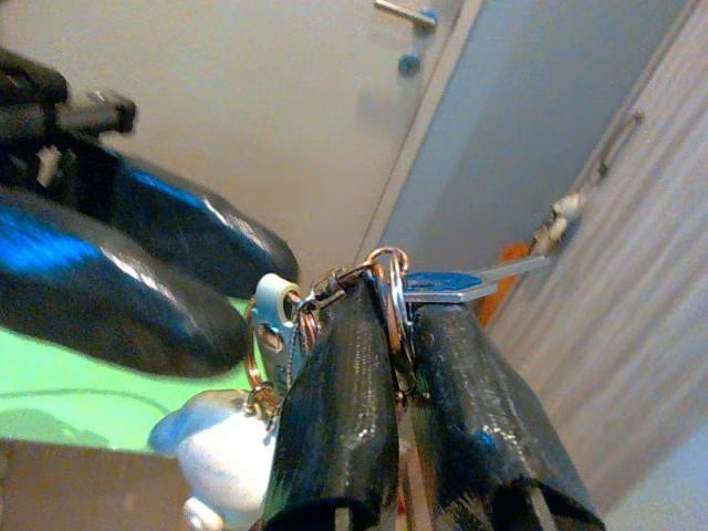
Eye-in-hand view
Q: In the actual world, pixel [686, 159] is how far from pixel [699, 121]?
A: 57 mm
Q: Find the distance between pixel [467, 63] and pixel [575, 333].
A: 640 mm
Q: How far is pixel [445, 361] located from pixel [487, 65]?
A: 1073 mm
Q: Can you tell how far pixel [699, 121] is from the camera?
A: 601 mm
